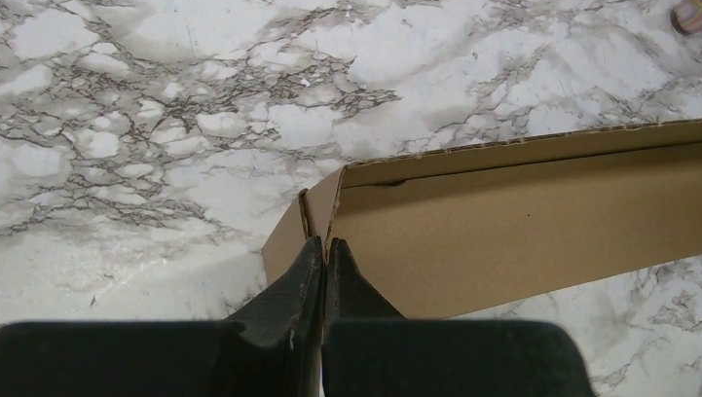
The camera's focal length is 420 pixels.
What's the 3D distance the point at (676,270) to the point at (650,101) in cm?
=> About 19.7 centimeters
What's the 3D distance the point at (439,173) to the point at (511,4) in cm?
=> About 35.8 centimeters
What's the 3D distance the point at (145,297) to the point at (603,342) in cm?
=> About 41.4 centimeters
